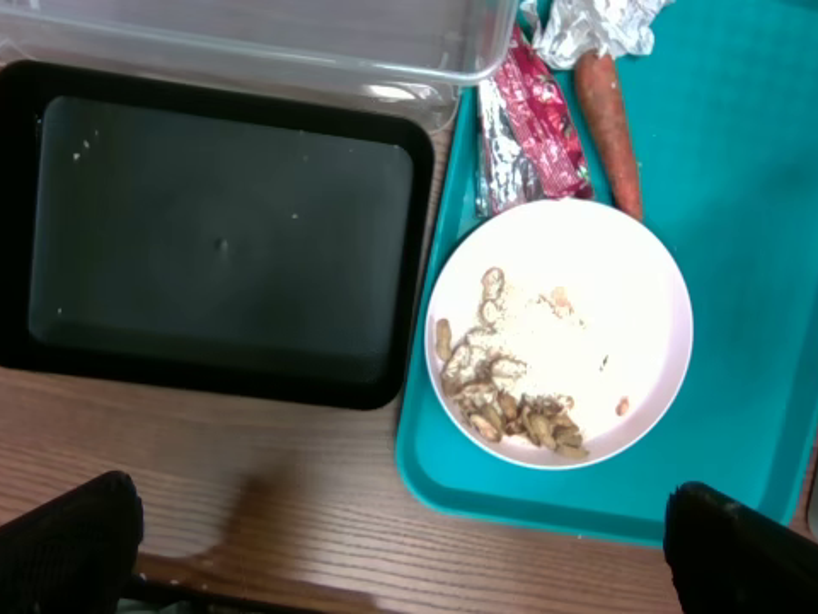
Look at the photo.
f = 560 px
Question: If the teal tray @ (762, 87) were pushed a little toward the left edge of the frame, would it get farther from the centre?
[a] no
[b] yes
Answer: a

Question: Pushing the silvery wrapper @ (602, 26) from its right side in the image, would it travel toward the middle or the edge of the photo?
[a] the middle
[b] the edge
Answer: a

